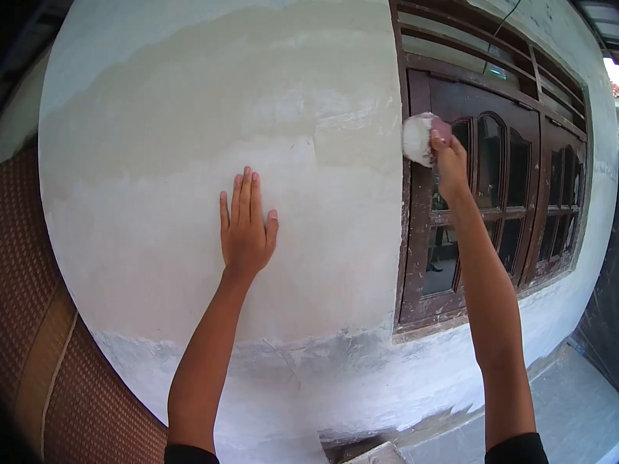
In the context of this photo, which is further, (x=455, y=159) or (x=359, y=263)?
(x=359, y=263)

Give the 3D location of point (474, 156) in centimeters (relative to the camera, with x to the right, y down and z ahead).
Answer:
(38.1, -18.2, 43.5)

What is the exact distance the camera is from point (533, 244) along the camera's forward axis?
53.6cm

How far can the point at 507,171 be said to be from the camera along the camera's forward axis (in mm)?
451

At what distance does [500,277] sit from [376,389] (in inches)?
22.19

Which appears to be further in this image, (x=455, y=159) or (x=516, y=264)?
(x=516, y=264)

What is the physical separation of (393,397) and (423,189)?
0.686m

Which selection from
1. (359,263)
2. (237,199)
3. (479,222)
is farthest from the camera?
(359,263)

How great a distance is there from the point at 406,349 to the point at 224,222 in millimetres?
541

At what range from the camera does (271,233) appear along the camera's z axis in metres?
0.390

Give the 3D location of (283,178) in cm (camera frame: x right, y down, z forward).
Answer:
(-4.3, -8.8, 38.6)

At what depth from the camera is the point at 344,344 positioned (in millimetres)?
511

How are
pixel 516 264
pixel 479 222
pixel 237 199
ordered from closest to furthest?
1. pixel 479 222
2. pixel 237 199
3. pixel 516 264

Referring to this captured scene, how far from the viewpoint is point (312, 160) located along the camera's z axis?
380 millimetres

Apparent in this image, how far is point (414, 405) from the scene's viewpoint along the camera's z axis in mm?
681

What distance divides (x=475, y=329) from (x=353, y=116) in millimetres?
387

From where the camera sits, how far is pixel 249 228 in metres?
0.378

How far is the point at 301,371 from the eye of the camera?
532mm

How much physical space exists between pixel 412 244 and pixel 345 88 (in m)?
0.347

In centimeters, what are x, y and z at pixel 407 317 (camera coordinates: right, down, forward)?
(24.8, 22.2, 54.7)

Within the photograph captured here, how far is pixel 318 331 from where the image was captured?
1.610 feet

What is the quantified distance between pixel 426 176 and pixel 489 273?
261 millimetres
